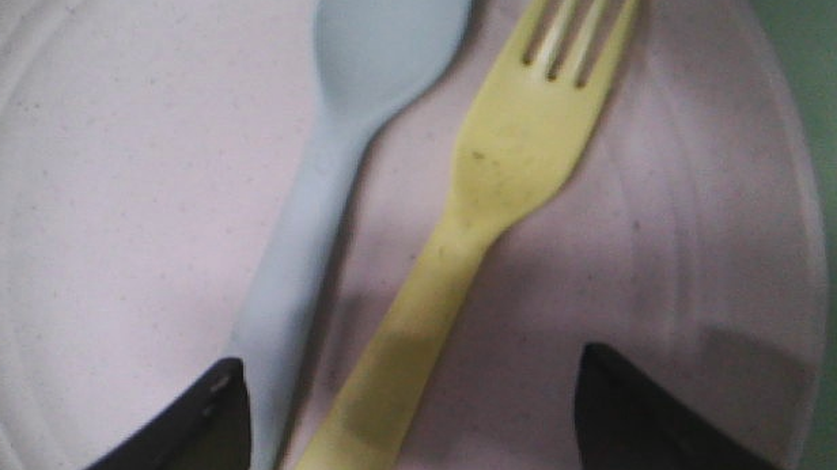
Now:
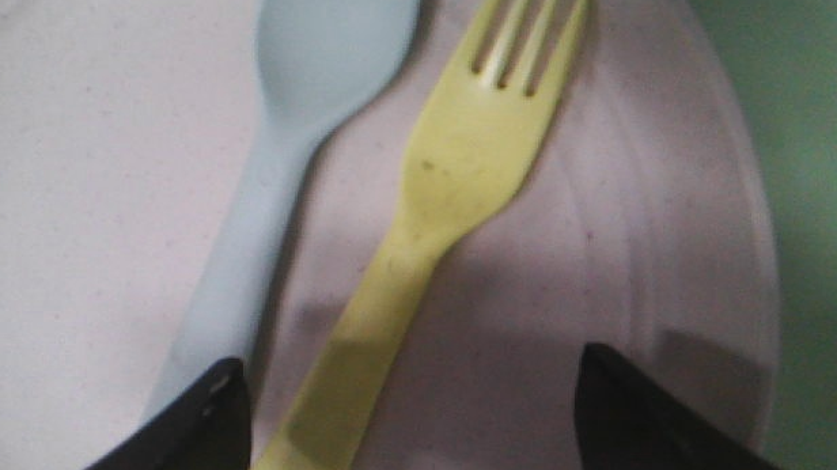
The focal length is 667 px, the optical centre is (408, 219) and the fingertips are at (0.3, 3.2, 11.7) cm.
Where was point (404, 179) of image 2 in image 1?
[455, 169]
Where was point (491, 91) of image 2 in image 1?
[541, 83]
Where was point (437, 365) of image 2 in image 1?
[484, 350]
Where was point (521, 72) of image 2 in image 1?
[571, 64]
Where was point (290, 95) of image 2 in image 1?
[345, 87]
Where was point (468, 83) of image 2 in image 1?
[518, 75]
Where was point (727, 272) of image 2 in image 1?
[775, 268]
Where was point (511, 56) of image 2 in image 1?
[562, 48]
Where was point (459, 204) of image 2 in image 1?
[509, 193]
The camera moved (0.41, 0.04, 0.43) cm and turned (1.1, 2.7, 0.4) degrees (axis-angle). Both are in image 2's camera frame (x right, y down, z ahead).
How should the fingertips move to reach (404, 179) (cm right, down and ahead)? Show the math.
Same point in image 1: (455, 169)
Lens distortion: small
Corrected for the turn = (455, 169) rotated by (-1.1, -2.7, -0.4) degrees = (423, 182)
Parallax in x = 423 - 404 = 19 px
Pixels from centre = 423 - 408 = 15 px
Depth = (focal length × move right - pixels from centre × move ahead) / parallax = (667 × 0.41 - 15 × 0.43) / 19 = (273.47 - 6.45) / 19 = 267.02 / 19 = 14.1 cm
Right of the camera = (x - centre x) × depth / focal length = (404 - 408) × 14.1 / 667 = -0.1 cm
Down from the camera = (y - centre y) × depth / focal length = (179 - 219) × 14.1 / 667 = -0.8 cm
From the fingertips = (right, down, depth) - fingertips = (-0.1, -0.8, 14.1) - (0.3, 3.2, 11.7) = (-0.4, -4.0, 2.4) cm
If I closed now, would that point be between the fingertips? no
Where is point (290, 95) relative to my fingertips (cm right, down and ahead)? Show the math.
Same point in image 1: (345, 87)
Lens distortion: small
Corrected for the turn = (345, 87) rotated by (-1.1, -2.7, -0.4) degrees = (313, 100)
Parallax in x = 313 - 290 = 23 px
Pixels from centre = 313 - 408 = -95 px
Depth = (focal length × move right - pixels from centre × move ahead) / parallax = (667 × 0.41 - (-95) × 0.43) / 23 = (273.47 - (-40.85)) / 23 = 314.32 / 23 = 13.7 cm
Right of the camera = (x - centre x) × depth / focal length = (290 - 408) × 13.7 / 667 = -2.4 cm
Down from the camera = (y - centre y) × depth / focal length = (95 - 219) × 13.7 / 667 = -2.5 cm
From the fingertips = (right, down, depth) - fingertips = (-2.4, -2.5, 13.7) - (0.3, 3.2, 11.7) = (-2.7, -5.7, 2.0) cm
If I closed now, would that point be between the fingertips? no
